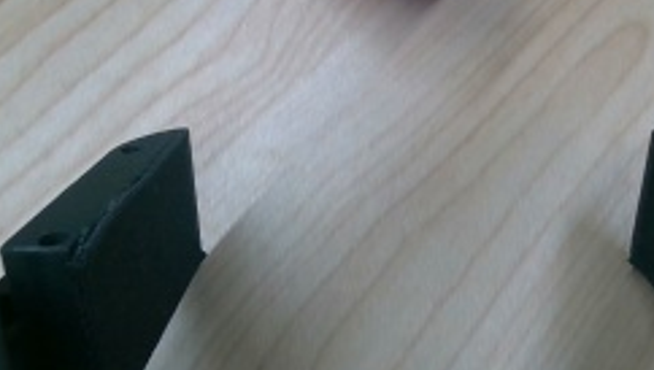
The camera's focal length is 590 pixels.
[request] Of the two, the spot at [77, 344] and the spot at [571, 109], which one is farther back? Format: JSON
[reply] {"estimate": "spot at [571, 109]"}
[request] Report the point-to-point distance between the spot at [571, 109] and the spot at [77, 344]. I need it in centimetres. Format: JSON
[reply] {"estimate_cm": 9.5}
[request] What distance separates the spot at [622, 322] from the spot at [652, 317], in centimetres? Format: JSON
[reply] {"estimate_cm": 0.5}
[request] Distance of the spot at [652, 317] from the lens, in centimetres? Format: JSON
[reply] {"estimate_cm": 9.6}
